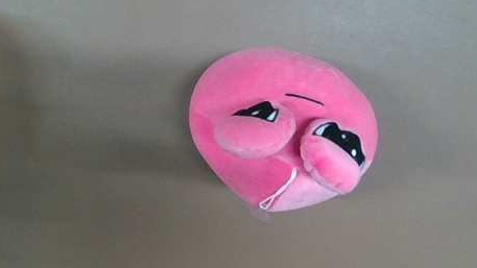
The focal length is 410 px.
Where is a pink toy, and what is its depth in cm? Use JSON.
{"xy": [284, 130], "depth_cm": 28.6}
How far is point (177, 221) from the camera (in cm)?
52.1
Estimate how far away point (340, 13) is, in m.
0.431
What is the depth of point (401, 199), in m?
0.492
